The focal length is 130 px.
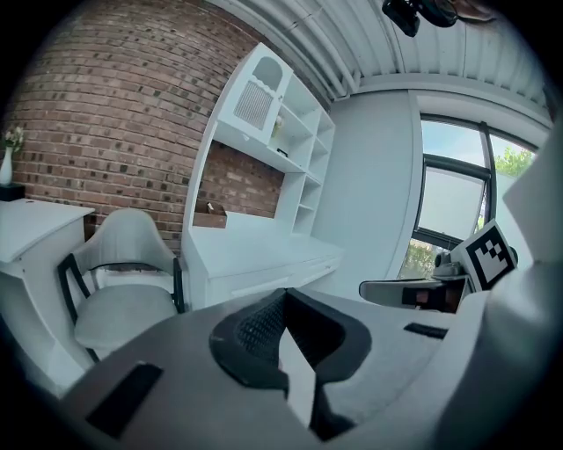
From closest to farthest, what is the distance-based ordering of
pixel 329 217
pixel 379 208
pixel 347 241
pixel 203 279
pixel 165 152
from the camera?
1. pixel 203 279
2. pixel 165 152
3. pixel 379 208
4. pixel 347 241
5. pixel 329 217

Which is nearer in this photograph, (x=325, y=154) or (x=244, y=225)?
(x=244, y=225)

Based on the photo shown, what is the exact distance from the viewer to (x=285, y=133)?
1.01 m

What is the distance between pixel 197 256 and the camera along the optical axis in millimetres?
367

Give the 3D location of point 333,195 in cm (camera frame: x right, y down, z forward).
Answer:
(56.5, -31.1, 138.5)

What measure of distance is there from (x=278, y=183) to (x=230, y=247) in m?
0.90

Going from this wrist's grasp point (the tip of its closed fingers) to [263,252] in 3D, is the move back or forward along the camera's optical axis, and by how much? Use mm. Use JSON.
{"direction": "forward", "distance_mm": 424}

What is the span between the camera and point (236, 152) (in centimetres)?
87.0

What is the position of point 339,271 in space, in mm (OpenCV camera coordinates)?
(606, 497, 1289)

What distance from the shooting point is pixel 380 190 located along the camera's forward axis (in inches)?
42.88

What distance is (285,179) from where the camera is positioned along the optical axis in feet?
3.74

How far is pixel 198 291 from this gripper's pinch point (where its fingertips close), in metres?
0.40

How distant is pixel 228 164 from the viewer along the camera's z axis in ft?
2.83

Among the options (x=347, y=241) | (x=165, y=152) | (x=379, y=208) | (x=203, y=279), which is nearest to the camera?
(x=203, y=279)

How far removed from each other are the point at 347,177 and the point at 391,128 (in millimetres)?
760

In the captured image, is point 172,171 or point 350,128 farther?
point 350,128

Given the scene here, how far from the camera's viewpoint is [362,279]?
1140mm

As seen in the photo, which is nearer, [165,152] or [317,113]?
[165,152]

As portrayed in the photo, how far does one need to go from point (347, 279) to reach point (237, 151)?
1.53 metres

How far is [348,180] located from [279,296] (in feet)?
4.87

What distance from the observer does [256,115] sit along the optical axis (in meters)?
0.58

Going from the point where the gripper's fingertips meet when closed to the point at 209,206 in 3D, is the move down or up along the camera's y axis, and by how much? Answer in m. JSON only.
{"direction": "up", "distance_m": 0.153}

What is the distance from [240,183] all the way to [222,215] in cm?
38.2

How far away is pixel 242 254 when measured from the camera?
17.87 inches

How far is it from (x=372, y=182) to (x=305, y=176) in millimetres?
722

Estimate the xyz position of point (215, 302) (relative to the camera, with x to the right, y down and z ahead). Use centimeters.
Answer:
(-18.4, 22.0, 31.6)

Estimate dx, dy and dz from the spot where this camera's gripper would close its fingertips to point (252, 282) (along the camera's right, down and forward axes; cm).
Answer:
(-10.2, 13.1, 28.2)
